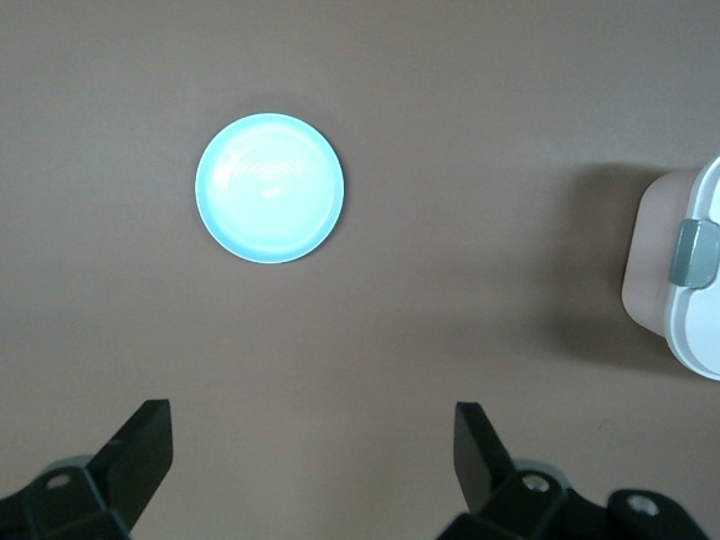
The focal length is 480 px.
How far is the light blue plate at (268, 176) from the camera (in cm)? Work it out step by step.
Physical span ≈ 18.5 cm
Edges: (269, 113), (269, 262)
Span in the image = 262 − 113 = 149 px
Depth = focal length × physical span / span in the image = 480 × 18.5 / 149 = 59.6 cm
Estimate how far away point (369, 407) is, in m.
0.637
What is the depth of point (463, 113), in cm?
60.0
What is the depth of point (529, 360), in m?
0.626
